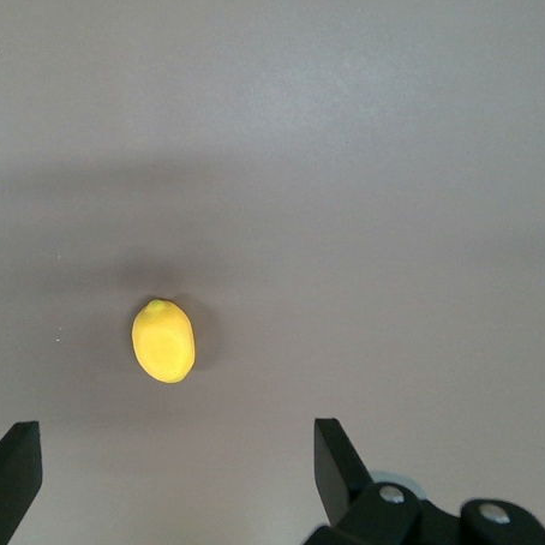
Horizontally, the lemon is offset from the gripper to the left.
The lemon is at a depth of 46 centimetres.
